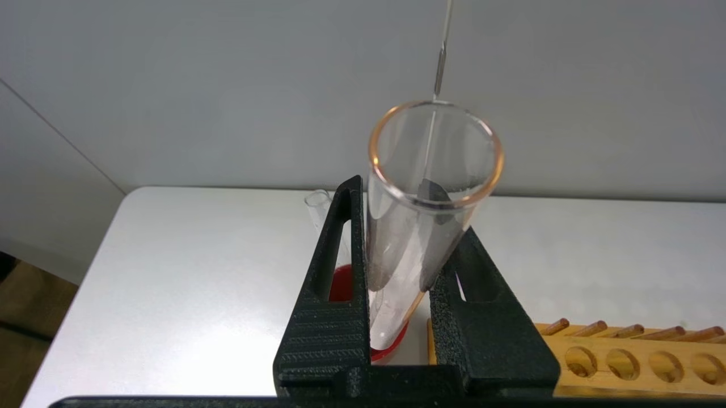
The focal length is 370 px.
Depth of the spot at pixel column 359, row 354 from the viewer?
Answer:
7.1 centimetres
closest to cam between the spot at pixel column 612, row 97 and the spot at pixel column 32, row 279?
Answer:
the spot at pixel column 612, row 97
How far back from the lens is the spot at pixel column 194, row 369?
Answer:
36.5 centimetres
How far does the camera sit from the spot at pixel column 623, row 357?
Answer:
27.0 centimetres
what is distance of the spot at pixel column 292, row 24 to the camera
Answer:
28.2 centimetres
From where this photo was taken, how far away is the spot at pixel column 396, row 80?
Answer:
32.2 centimetres
